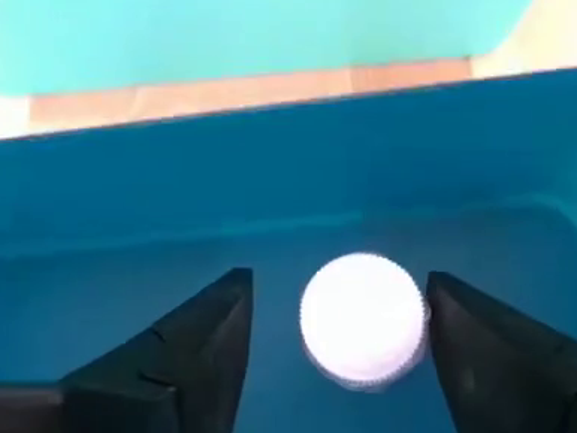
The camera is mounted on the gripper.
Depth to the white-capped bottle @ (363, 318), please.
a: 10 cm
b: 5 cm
a
